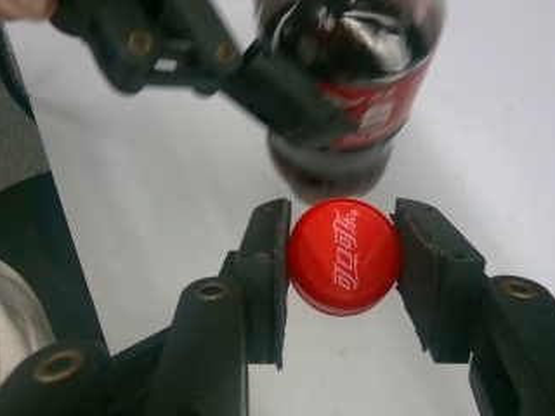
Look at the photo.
Distance (pixel column 264, row 162, the red bottle cap at column 342, row 255)	21.1 cm
Distance (pixel column 489, row 189, pixel column 306, row 267)	24.0 cm
Distance (pixel column 243, row 165, pixel column 235, row 63)	19.0 cm
